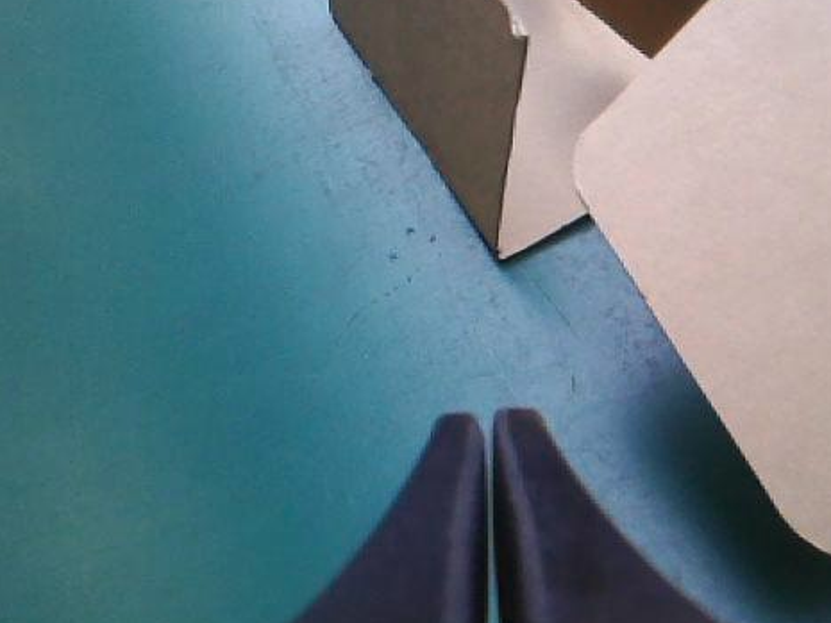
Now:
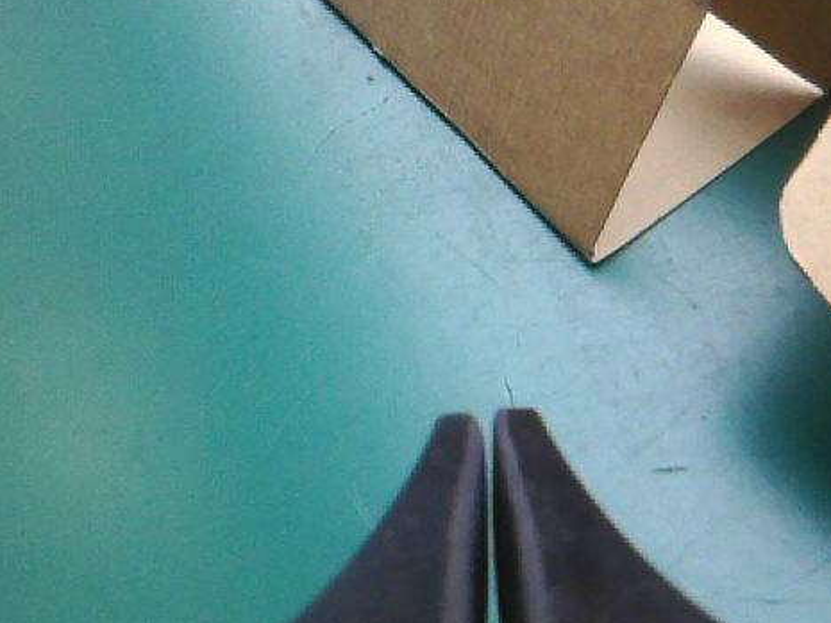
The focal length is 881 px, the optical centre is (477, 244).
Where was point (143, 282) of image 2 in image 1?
[171, 480]
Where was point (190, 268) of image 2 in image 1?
[217, 463]
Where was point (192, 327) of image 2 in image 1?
[219, 528]
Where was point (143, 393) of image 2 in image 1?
[171, 603]
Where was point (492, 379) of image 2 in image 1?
hidden
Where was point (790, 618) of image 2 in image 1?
out of view
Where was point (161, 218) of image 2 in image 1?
[189, 409]
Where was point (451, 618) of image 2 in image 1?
on the gripper
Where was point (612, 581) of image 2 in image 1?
on the gripper
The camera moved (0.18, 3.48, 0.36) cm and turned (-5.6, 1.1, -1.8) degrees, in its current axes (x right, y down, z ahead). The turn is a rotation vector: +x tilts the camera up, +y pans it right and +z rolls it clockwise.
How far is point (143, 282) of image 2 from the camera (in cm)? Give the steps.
Match in image 1: (171, 480)
Lens distortion: small
With the camera's turn undone = (171, 480) rotated by (5.6, -1.1, 1.8) degrees = (153, 381)
Disparity in y = 381 − 282 = 99 px
Pixels from centre = 381 − 244 = 137 px
Depth = (focal length × move down − pixels from centre × move ahead) / disparity = (881 × 3.48 − 137 × 0.36) / 99 = (3065.88 − 49.32) / 99 = 3016.56 / 99 = 30.5 cm
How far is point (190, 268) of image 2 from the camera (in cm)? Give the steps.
Match in image 1: (217, 463)
Lens distortion: small
With the camera's turn undone = (217, 463) rotated by (5.6, -1.1, 1.8) degrees = (198, 366)
Disparity in y = 366 − 268 = 98 px
Pixels from centre = 366 − 244 = 122 px
Depth = (focal length × move down − pixels from centre × move ahead) / disparity = (881 × 3.48 − 122 × 0.36) / 98 = (3065.88 − 43.92) / 98 = 3021.96 / 98 = 30.8 cm
